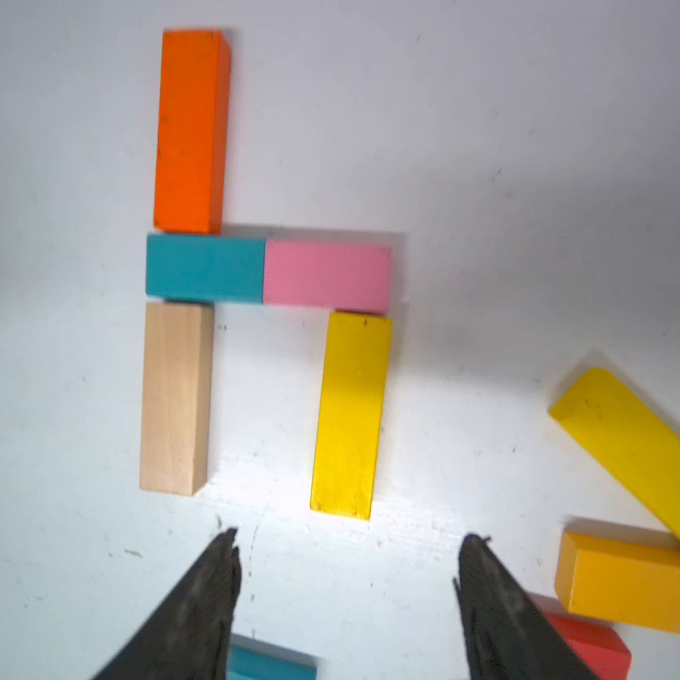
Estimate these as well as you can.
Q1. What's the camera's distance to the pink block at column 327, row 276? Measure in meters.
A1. 0.175 meters

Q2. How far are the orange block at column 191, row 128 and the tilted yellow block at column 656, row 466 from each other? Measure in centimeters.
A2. 25.0 centimeters

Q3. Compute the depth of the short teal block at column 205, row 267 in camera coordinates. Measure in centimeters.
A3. 18.1 centimeters

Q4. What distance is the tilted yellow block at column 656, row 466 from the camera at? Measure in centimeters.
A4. 16.3 centimeters

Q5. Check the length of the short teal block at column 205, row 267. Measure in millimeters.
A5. 57 millimeters

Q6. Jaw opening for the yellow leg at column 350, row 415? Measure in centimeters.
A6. 2.9 centimeters

